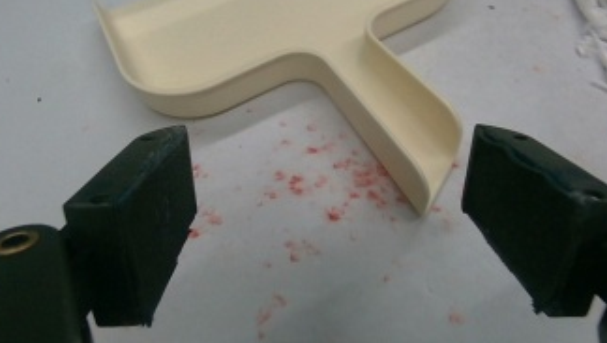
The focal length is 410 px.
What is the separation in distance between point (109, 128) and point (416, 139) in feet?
0.445

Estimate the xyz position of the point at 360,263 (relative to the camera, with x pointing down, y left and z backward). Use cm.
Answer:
(3.2, -2.0, -14.0)

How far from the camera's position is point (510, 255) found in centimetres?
9.1

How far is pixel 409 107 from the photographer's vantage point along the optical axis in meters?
0.168

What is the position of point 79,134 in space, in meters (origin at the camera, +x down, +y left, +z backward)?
(-0.017, 0.102, -0.186)

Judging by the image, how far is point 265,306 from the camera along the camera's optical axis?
13.6 cm

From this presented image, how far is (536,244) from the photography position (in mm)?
82

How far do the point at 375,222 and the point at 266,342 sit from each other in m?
0.056

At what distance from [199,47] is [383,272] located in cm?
14.4

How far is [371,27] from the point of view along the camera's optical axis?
176mm

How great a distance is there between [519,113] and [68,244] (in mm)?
166

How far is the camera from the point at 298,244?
14.6 cm

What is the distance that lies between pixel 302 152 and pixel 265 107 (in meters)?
0.030

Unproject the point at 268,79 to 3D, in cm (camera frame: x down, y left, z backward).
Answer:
(-4.0, 1.5, -17.8)

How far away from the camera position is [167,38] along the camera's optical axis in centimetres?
21.4

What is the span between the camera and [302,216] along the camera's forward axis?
15.2 cm

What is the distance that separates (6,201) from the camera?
0.170 m

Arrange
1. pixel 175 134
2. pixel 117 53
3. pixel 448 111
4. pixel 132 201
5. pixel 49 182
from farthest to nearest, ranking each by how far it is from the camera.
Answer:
pixel 117 53
pixel 49 182
pixel 448 111
pixel 175 134
pixel 132 201

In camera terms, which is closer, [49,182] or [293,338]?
[293,338]

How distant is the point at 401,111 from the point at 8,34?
22.0 centimetres

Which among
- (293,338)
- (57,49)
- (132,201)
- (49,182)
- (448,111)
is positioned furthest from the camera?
(57,49)

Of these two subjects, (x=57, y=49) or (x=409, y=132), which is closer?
(x=409, y=132)
